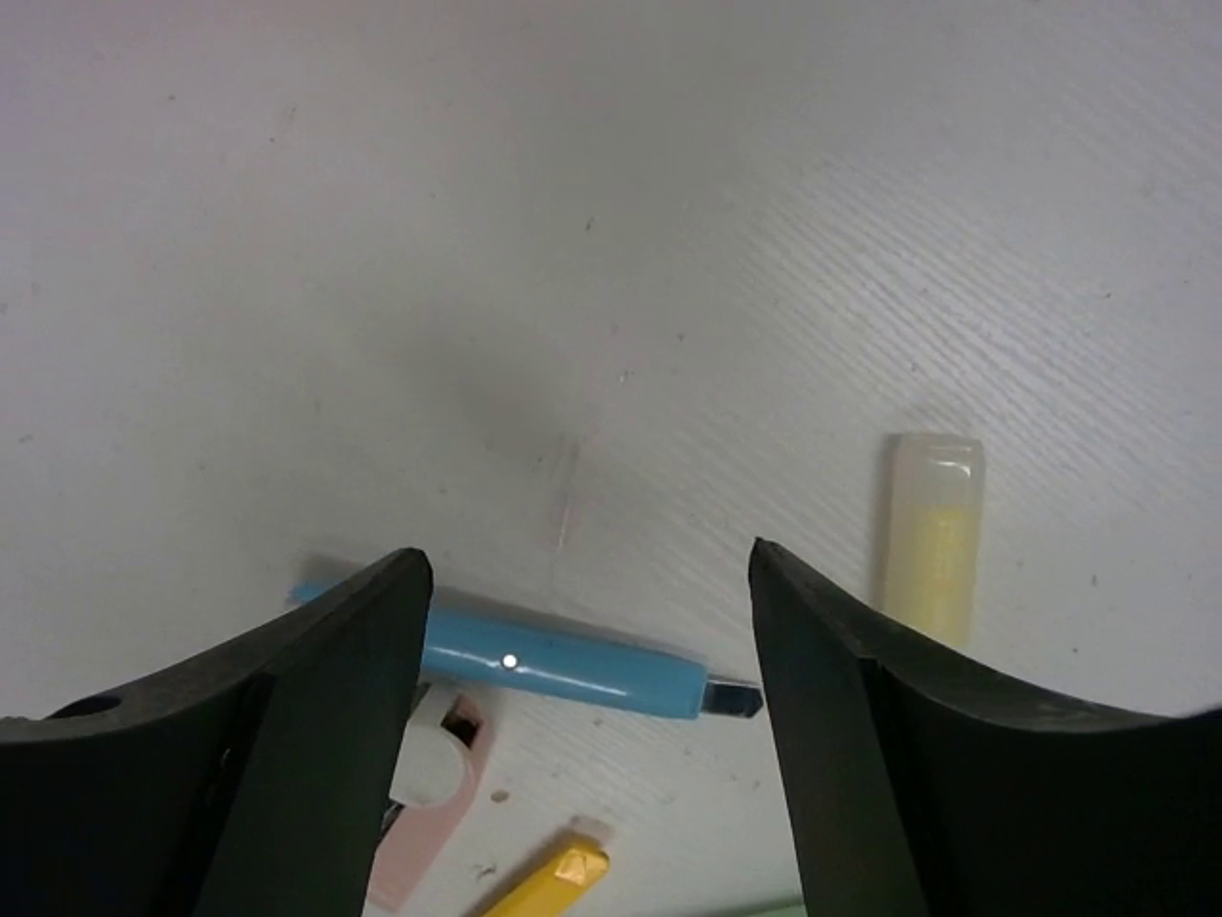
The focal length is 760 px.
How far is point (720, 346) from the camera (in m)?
0.21
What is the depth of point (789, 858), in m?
0.23
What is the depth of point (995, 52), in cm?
19.1
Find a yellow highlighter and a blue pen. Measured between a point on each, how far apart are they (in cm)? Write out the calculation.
Yellow highlighter: at (940, 469), depth ≈ 20.3 cm
Blue pen: at (468, 648), depth ≈ 21.7 cm
Offset in the image plane ≈ 14.0 cm
Depth offset = 21.7 - 20.3 = 1.4 cm
Total distance = √(offset in the image plane² + depth offset²) = √(14.0² + 1.4²) = 14.1 cm
